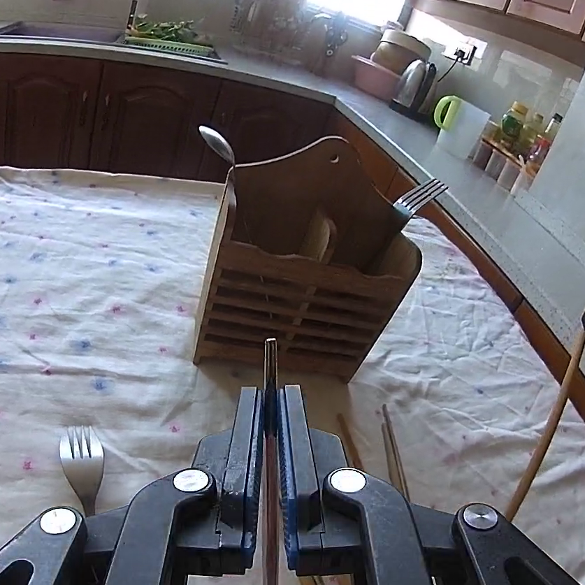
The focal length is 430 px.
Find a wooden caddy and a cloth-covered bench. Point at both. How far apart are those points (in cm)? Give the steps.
Wooden caddy: at (307, 284), depth ≈ 30.3 cm
Cloth-covered bench: at (7, 284), depth ≈ 33.9 cm
Gap across the image ≈ 26.1 cm
Depth gap = 33.9 − 30.3 = 3.6 cm
Straight-line distance = √(gap across the image² + depth gap²) = √(26.1² + 3.6²) = 26.3 cm
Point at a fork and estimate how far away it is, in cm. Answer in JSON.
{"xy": [416, 204], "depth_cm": 32.4}
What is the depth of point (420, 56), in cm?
141.5
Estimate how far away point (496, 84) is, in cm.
125.7
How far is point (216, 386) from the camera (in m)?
0.33
